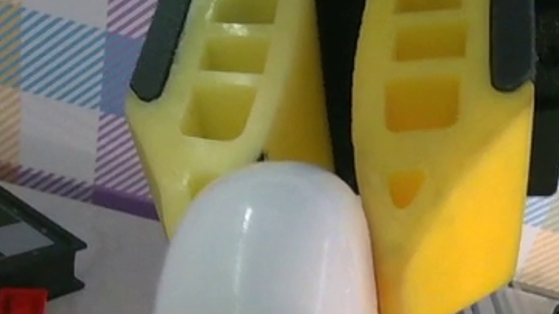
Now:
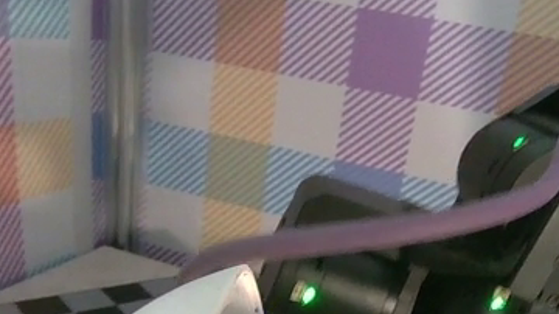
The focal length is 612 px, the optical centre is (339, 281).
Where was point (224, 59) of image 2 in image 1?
out of view
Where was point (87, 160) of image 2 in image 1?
out of view
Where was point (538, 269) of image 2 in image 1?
hidden
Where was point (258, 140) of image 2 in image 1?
out of view
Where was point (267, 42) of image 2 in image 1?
out of view
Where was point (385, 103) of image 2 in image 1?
out of view
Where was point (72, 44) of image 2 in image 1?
out of view
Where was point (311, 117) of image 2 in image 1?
out of view
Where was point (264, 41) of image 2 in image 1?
out of view
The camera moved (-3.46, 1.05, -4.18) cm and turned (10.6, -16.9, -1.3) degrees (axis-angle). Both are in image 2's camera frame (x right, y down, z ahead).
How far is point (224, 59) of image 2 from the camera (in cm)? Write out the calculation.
Same point in image 1: out of view, so can't triangulate
Depth ≈ 75.9 cm
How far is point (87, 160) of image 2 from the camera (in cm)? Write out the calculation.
Same point in image 1: out of view, so can't triangulate
Depth ≈ 78.8 cm
